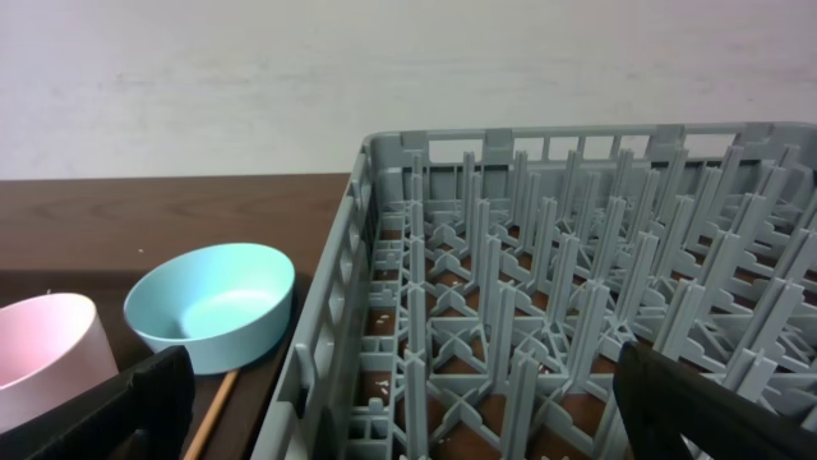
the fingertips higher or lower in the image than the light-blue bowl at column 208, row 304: lower
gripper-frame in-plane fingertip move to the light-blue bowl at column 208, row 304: 167 millimetres left, then 133 millimetres down
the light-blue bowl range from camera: 349 millimetres
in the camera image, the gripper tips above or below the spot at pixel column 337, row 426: above
